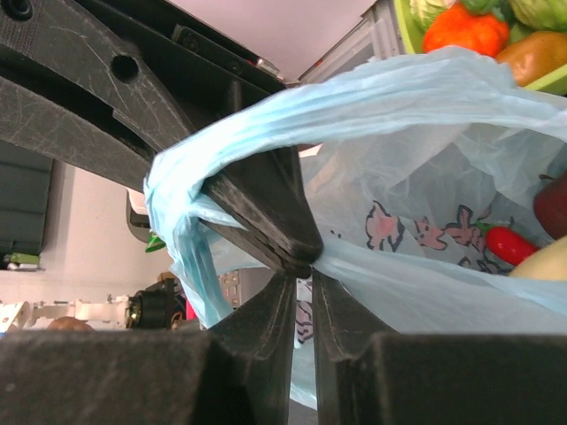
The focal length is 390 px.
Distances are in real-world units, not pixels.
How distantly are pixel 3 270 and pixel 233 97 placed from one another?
2.120 m

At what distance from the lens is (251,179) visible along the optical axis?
118 millimetres

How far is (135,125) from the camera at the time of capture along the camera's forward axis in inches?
4.80

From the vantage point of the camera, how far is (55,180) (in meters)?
2.018

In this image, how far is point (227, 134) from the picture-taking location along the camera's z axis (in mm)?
106

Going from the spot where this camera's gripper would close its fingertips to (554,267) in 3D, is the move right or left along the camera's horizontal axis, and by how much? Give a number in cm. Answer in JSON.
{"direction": "right", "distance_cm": 18.8}

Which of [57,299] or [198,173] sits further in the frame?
[57,299]

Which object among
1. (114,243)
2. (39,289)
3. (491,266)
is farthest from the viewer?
(114,243)

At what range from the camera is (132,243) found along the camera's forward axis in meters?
2.154

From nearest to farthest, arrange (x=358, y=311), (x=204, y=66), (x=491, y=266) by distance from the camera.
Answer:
1. (x=358, y=311)
2. (x=204, y=66)
3. (x=491, y=266)

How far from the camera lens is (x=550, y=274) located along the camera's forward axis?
10.40 inches

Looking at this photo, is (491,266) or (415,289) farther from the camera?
(491,266)

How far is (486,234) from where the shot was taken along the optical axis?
374 millimetres

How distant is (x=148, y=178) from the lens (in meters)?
0.124

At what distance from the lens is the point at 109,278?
6.732 ft

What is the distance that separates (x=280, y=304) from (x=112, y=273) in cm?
218.4

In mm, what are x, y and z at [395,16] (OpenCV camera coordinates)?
(168, -293, 563)

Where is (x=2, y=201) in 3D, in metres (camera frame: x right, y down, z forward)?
(-1.301, -0.051, 1.851)

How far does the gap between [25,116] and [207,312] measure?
0.087m

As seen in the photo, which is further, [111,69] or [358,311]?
[111,69]

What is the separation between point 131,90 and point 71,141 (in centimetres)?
2.9

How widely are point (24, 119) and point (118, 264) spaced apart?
214.0 centimetres

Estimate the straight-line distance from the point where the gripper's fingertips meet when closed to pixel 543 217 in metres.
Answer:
0.282

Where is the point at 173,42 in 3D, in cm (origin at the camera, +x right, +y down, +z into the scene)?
(-3.8, -5.9, 13.7)

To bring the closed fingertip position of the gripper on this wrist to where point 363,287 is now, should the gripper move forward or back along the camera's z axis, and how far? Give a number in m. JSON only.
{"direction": "back", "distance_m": 0.030}

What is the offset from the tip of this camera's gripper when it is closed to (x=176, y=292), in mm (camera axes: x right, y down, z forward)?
(-278, 184, 846)

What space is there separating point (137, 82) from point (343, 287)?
0.087 meters
